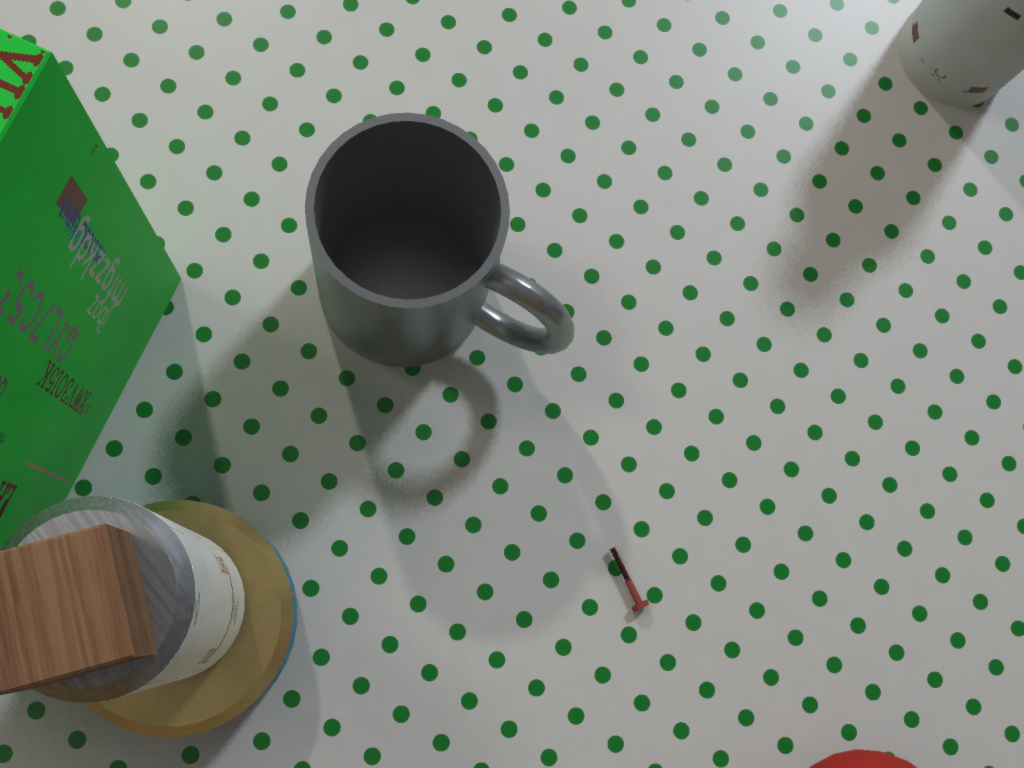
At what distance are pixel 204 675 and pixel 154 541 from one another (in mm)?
140

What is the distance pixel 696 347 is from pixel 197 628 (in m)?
0.261

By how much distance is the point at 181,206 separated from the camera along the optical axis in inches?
20.33

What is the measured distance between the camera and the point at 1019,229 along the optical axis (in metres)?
0.554

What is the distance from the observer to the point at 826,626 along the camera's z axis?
512 mm

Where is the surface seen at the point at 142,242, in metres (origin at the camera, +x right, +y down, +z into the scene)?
(-0.130, -0.050, 0.440)

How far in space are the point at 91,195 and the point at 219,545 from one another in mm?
144

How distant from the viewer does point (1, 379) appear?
1.212 feet

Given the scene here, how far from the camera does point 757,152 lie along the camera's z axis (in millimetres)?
548

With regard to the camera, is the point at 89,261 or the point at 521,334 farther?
the point at 521,334

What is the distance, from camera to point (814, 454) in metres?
0.525

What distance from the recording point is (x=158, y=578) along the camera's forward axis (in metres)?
0.325

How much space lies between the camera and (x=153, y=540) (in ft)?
1.071

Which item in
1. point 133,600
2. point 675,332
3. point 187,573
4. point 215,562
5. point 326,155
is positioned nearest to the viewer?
point 133,600

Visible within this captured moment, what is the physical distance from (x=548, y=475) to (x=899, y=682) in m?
0.166

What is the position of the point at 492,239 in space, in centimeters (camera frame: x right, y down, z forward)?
(-0.7, -5.3, 45.9)

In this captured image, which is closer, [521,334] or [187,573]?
[187,573]
